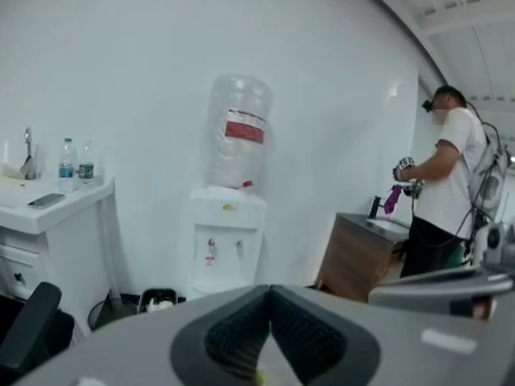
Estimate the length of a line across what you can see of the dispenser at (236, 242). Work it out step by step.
Actual span ≈ 26.8 cm
Opposite edges: (193, 241), (261, 243)
Span in pixels = √((261 − 193)² + (243 − 241)²) = 68 px
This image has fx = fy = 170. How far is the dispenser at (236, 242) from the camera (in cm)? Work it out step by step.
Depth = focal length × actual span ÷ span in pixels = 170 × 26.8 ÷ 68 = 67.0 cm
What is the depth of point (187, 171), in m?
0.757
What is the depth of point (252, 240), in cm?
68.4
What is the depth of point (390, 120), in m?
1.155
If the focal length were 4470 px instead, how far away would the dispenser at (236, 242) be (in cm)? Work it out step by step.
Depth = focal length × actual span ÷ span in pixels = 4470 × 26.8 ÷ 68 = 1761.7 cm
